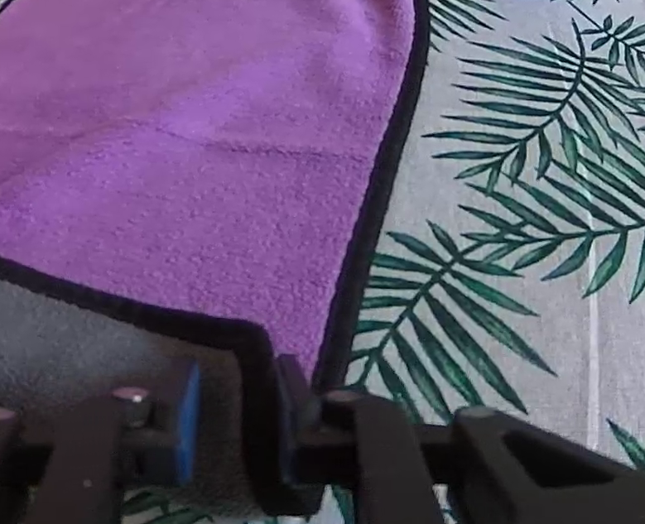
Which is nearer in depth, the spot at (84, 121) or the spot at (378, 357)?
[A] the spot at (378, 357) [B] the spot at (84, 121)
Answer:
[A]
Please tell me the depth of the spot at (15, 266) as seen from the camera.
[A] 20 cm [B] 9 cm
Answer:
[A]
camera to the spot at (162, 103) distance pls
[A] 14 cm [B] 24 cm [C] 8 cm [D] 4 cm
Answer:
[B]
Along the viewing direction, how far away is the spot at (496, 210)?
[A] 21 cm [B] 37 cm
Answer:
[A]
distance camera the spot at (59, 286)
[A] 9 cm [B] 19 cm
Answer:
[B]
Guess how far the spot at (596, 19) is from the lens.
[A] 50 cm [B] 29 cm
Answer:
[B]
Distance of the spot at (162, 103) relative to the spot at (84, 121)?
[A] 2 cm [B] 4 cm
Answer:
[B]
